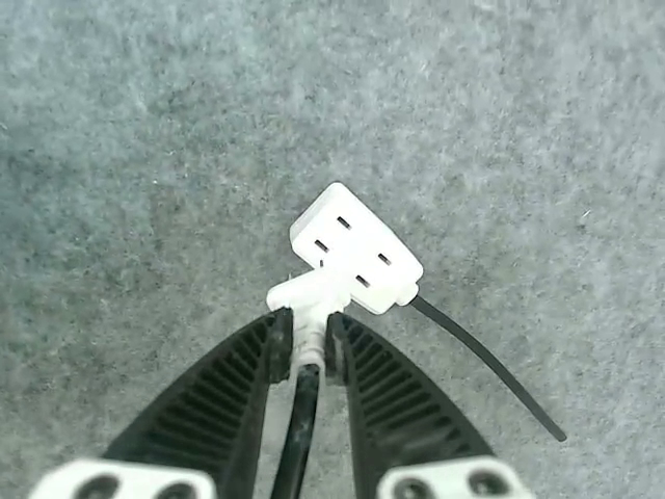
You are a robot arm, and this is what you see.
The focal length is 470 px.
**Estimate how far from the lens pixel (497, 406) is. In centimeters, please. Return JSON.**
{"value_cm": 23.6}

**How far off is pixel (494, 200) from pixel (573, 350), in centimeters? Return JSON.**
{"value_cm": 9.2}

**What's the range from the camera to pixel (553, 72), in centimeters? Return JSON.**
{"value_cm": 18.2}

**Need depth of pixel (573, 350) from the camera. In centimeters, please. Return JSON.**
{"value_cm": 23.0}

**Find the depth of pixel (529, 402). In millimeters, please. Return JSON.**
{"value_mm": 238}

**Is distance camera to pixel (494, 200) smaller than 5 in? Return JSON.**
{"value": false}

